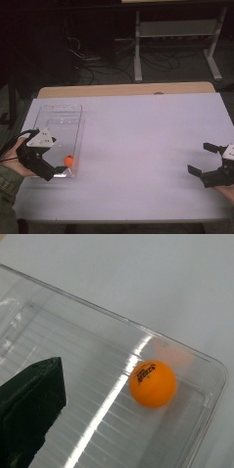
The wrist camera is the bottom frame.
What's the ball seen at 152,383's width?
3.9 centimeters, roughly.
